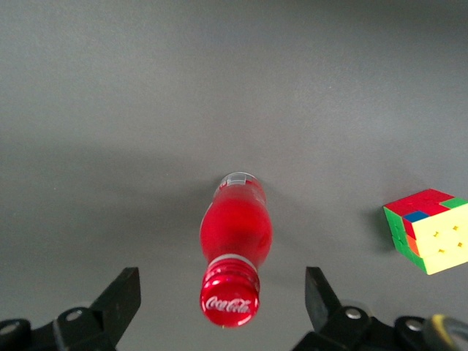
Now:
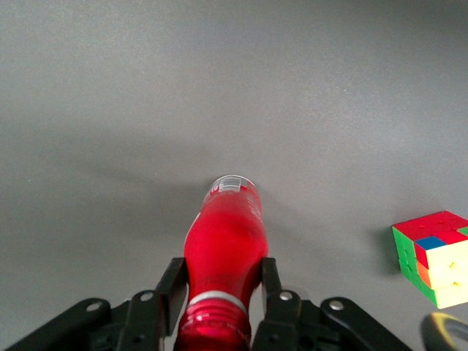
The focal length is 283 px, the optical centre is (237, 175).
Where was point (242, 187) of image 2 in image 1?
[247, 181]
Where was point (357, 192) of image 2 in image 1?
[349, 178]
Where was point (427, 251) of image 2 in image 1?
[413, 223]
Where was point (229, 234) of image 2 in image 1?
[238, 215]
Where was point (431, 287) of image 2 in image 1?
[420, 256]
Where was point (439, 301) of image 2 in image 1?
[428, 268]
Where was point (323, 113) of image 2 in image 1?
[312, 109]
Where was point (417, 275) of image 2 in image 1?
[408, 247]
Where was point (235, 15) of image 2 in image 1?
[228, 29]
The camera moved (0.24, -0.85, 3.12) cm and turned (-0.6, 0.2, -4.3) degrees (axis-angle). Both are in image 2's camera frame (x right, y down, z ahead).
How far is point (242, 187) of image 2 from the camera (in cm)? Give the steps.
In image 1: (247, 181)
Lens distortion: small
Without the rotation = (247, 181) rotated by (0.6, -0.2, 4.3) degrees = (246, 179)
Disparity in y = 179 - 187 = -8 px, too small to triangulate
Depth ≈ 24.7 cm
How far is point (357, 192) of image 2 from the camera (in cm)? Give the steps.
In image 1: (349, 178)
Lens distortion: small
Without the rotation = (349, 178) rotated by (0.6, -0.2, 4.3) degrees = (347, 183)
Disparity in x = 347 - 357 = -10 px
Pixels from centre = 347 - 237 = 110 px
Depth = (focal length × move right - pixels from centre × move ahead) / disparity = (283 × 0.24 - 110 × 3.12) / (-10) = (67.92 - 343.2) / (-10) = -275.28 / (-10) = 27.5 cm
